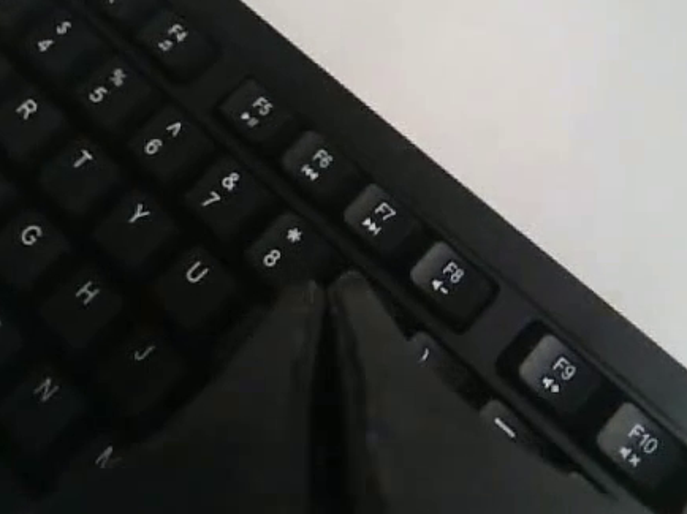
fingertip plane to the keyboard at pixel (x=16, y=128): 7.3 centimetres.
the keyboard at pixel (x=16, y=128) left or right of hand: Left.
